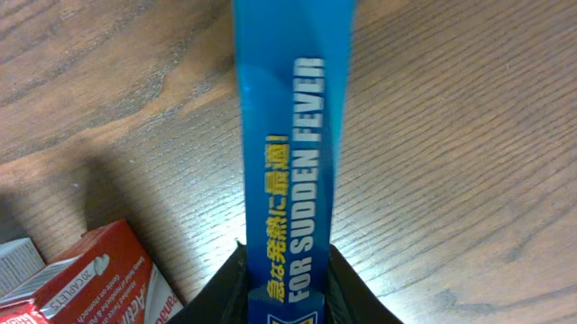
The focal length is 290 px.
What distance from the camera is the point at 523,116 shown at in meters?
0.172

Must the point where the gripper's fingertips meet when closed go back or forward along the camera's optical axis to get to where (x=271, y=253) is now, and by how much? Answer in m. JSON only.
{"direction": "back", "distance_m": 0.024}

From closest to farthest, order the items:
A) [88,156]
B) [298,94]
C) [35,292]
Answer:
1. [298,94]
2. [35,292]
3. [88,156]

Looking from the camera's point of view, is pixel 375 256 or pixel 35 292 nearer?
pixel 35 292

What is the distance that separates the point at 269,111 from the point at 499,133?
173 mm

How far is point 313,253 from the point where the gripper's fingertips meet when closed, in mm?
26

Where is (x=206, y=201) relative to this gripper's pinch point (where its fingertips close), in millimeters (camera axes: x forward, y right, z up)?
(82, -48, 10)

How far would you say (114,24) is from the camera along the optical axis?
151 millimetres

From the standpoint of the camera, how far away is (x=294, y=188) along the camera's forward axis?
67 millimetres

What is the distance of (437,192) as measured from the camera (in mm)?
182

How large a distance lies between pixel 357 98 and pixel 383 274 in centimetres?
11.8

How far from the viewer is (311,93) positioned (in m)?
0.063

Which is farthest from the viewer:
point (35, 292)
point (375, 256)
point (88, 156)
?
point (375, 256)

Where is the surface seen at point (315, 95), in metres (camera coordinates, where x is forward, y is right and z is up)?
(0.064, 0.007, 0.014)

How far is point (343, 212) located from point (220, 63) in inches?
4.49

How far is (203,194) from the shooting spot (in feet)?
0.577

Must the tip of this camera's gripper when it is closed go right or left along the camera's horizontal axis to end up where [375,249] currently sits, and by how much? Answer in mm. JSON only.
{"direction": "right", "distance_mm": 59}

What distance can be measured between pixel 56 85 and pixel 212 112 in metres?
0.085

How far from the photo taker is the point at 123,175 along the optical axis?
6.73 inches

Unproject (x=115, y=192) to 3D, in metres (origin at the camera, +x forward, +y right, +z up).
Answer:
(0.173, -0.101, -0.019)

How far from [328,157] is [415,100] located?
123 millimetres

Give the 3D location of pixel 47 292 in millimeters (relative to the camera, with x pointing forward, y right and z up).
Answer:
(117, -96, -53)

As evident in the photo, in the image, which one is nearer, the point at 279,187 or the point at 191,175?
the point at 279,187

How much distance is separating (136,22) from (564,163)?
264mm

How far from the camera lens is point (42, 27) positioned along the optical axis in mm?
150

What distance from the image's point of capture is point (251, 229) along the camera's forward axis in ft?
0.231
